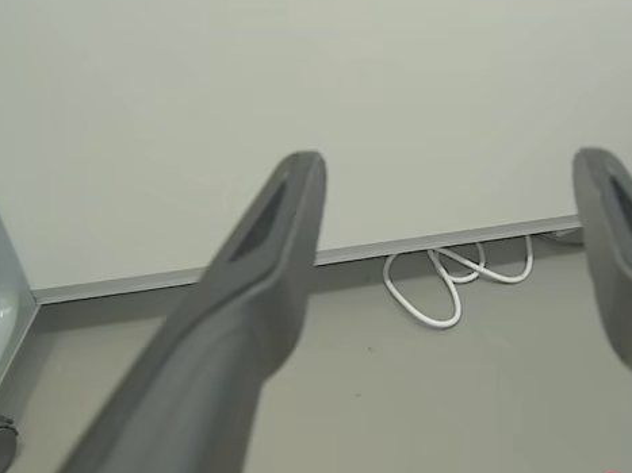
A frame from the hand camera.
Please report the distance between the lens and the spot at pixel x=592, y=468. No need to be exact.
~63 centimetres.
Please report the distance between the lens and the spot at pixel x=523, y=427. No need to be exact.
~68 centimetres.
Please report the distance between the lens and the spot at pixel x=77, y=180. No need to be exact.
~76 centimetres.
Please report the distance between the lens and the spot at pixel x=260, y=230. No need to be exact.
~10 centimetres.
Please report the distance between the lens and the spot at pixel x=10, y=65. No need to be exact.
~68 centimetres.
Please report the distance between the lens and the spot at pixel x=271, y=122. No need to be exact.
~72 centimetres.
